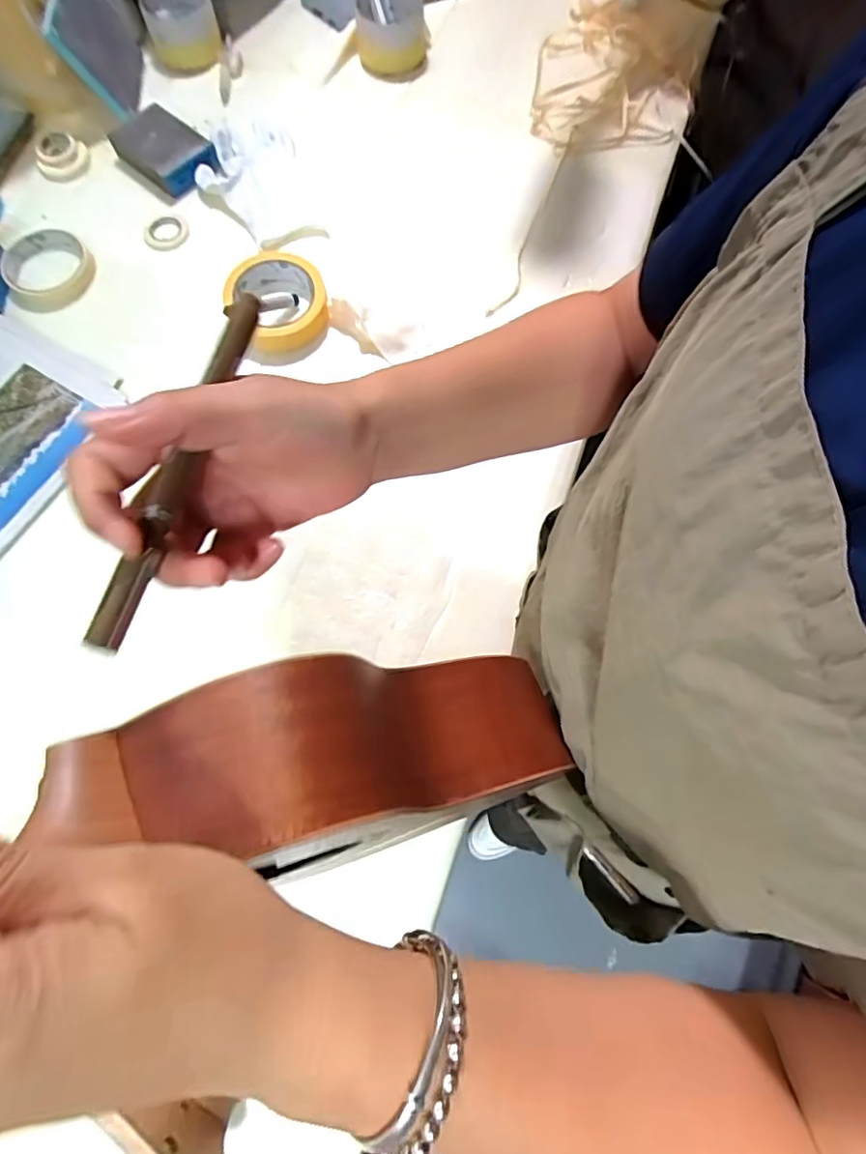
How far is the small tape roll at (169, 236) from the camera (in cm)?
58.8
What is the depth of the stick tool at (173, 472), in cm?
19.4
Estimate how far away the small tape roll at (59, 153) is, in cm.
61.2
